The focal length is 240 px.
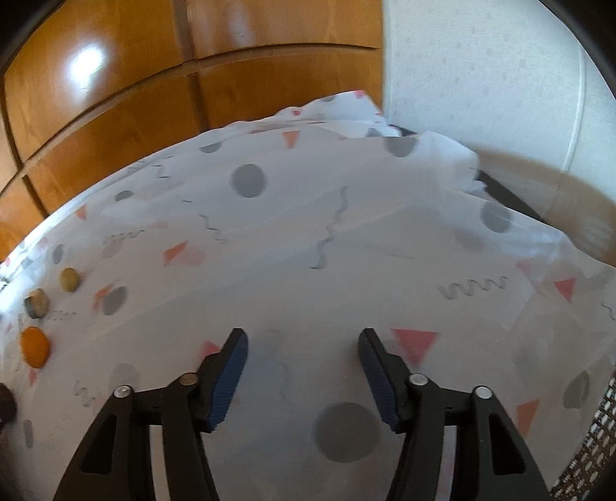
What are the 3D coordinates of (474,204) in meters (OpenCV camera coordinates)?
(0.138, -0.041, 0.159)

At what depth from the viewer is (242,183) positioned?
0.637 ft

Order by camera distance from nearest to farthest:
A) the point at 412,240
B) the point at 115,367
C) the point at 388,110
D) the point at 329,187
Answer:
1. the point at 115,367
2. the point at 412,240
3. the point at 329,187
4. the point at 388,110

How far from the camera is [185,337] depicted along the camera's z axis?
0.123 m

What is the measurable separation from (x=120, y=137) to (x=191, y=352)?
385 mm

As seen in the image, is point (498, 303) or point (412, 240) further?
point (412, 240)

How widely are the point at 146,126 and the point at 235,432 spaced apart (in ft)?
1.404

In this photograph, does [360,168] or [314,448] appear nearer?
[314,448]

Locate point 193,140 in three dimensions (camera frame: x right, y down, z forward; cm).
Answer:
(-18.7, -18.6, 33.2)

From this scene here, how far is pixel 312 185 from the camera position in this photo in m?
0.192

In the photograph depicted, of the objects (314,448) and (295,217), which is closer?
(314,448)

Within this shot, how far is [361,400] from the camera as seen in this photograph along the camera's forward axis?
0.312ft

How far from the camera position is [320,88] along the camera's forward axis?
377 millimetres

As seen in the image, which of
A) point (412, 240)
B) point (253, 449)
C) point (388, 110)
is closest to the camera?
point (253, 449)

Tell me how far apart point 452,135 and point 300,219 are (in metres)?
0.363

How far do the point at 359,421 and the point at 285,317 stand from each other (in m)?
0.071

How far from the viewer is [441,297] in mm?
133

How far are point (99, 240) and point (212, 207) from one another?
16.7 cm

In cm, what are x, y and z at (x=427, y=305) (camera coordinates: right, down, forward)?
(7.4, 3.2, 13.0)

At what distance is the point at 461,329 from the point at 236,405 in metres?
0.133

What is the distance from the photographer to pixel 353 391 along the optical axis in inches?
3.89

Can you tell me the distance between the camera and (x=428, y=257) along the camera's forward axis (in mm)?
157

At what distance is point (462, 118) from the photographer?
11.96 inches
